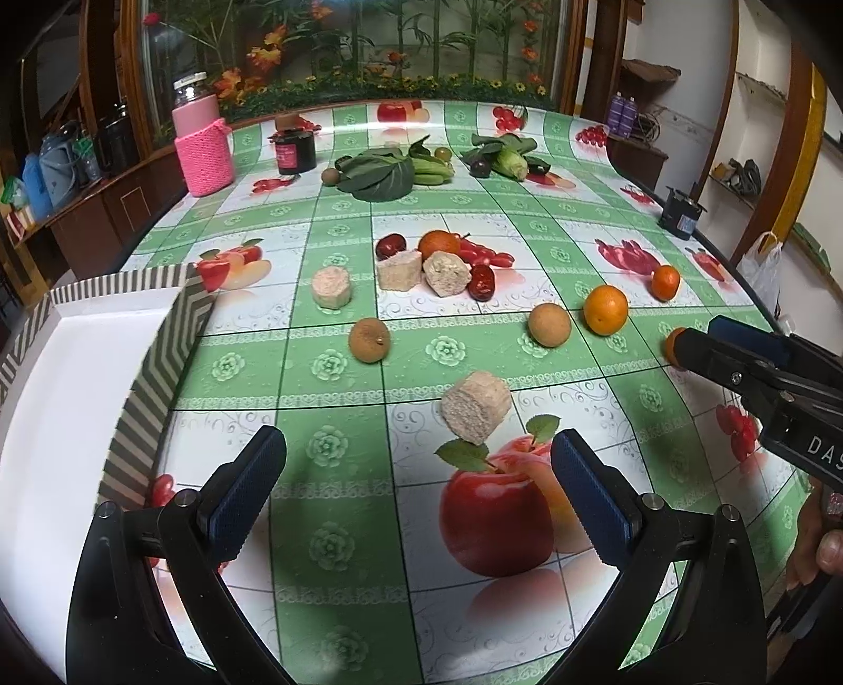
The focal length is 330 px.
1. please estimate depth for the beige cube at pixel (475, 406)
Its depth is about 14.0 centimetres.
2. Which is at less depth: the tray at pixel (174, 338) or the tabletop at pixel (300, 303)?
The tray is in front.
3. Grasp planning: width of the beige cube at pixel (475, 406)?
Maybe 2.8 centimetres.
